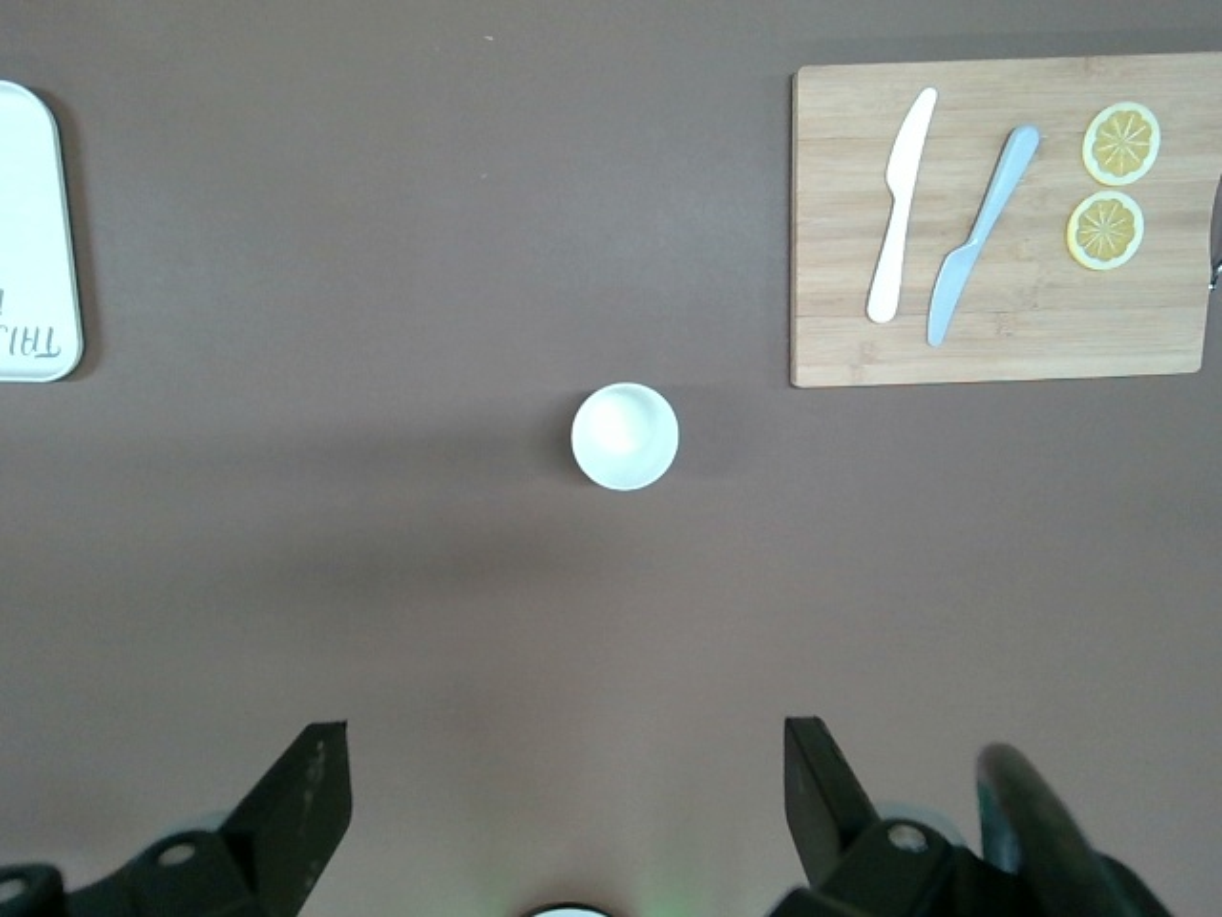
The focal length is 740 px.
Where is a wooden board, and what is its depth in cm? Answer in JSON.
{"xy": [993, 352], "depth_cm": 58.5}
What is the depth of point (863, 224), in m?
0.565
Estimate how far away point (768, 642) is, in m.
0.639
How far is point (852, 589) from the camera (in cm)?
63.1
